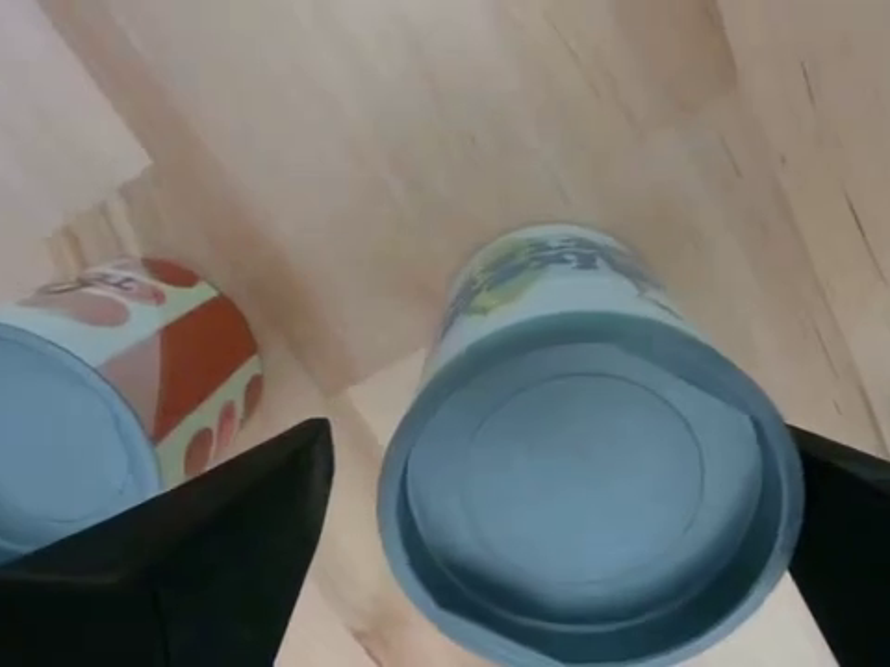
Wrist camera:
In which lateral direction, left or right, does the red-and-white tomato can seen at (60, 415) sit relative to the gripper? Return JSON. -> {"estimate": "left"}
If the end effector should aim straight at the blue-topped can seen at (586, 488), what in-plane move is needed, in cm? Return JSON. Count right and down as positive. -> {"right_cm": 0.4, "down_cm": 0.1}
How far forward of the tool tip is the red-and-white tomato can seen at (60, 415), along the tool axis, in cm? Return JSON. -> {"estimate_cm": 1.3}
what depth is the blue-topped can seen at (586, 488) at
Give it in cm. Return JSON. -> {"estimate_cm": 9.6}
